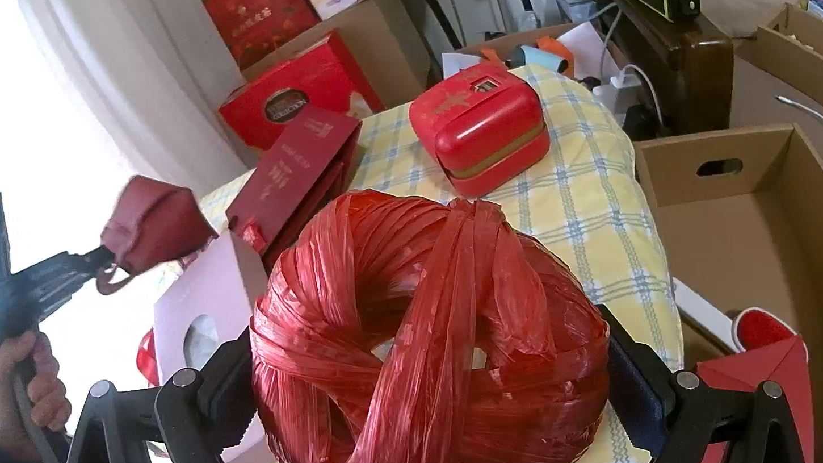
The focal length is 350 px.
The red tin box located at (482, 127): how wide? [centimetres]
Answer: That'd be about 8.1 cm.
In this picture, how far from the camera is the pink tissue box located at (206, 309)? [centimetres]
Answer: Somewhere near 20.2 cm.
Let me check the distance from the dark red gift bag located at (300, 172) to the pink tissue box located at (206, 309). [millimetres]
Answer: Best guess: 154 mm.
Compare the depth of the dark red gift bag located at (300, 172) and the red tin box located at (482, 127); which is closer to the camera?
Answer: The red tin box is the nearer one.
